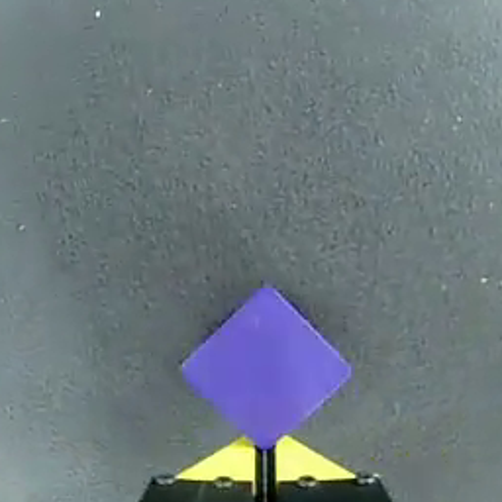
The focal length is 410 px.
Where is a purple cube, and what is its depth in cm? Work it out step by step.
Pixel: (265, 367)
Edges: (220, 414), (312, 326)
Size in the image = √((312 - 220)² + (414 - 326)²) = 127 px
Real size ≈ 3.1 cm
Depth = focal length · real size / size in the image = 410 · 3.1 / 127 = 10.0 cm
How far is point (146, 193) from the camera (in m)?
0.123
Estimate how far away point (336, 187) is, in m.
0.122
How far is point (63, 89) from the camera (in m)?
0.122
